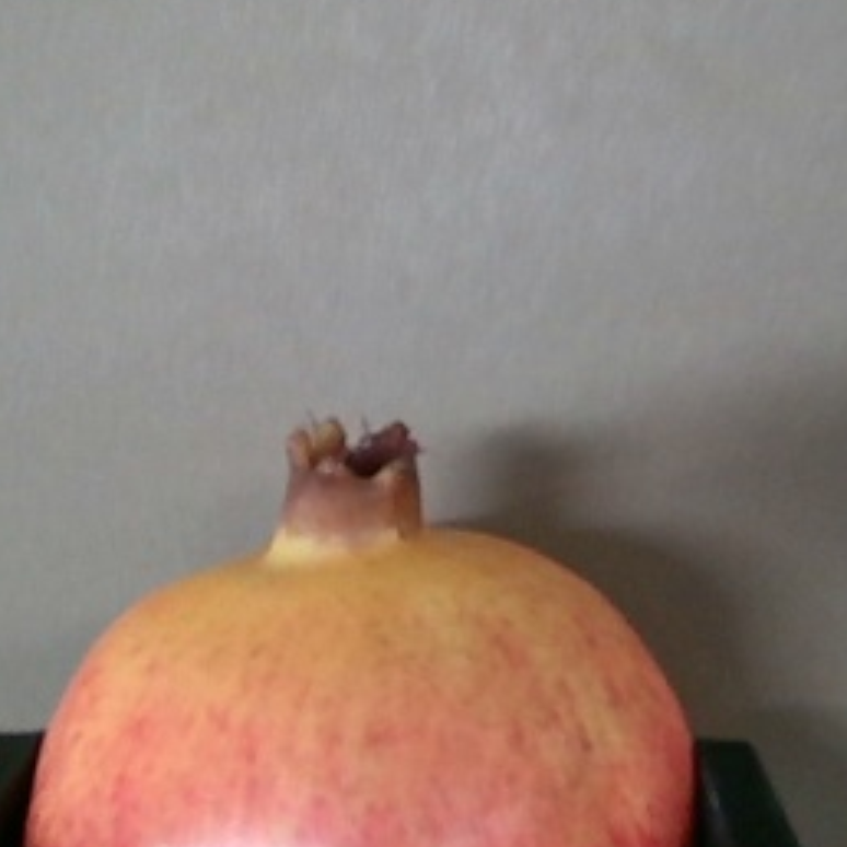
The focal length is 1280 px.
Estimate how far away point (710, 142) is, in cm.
16.8
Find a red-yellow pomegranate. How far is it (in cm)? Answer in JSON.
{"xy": [359, 828], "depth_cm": 10.9}
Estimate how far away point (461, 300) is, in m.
0.176
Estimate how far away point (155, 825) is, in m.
0.113
